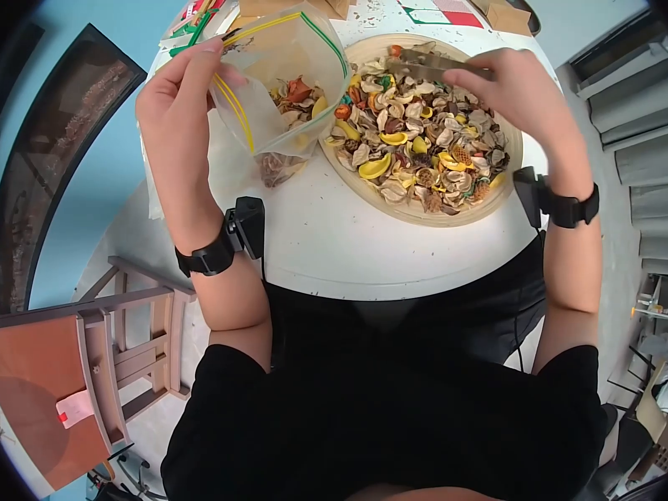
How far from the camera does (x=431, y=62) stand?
263 mm

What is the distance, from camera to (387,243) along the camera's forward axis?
1.067 ft

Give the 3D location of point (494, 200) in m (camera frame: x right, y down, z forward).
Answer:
(0.205, -0.065, 0.279)

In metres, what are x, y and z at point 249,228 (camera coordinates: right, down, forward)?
(-0.082, -0.022, 0.237)

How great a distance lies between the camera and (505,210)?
12.54 inches

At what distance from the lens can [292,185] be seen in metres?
0.322

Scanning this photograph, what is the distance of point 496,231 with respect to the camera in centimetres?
32.6

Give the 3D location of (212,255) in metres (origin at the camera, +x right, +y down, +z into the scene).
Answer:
(-0.114, 0.004, 0.222)

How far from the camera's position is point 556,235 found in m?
0.201

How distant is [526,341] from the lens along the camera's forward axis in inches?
15.03

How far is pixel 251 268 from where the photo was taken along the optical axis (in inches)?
11.56

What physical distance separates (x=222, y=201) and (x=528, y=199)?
37.5cm

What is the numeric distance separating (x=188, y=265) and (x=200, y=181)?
3.44 inches

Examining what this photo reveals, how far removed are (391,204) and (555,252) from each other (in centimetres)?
20.6

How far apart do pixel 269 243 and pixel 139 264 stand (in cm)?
101.2

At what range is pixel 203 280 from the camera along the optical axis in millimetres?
263
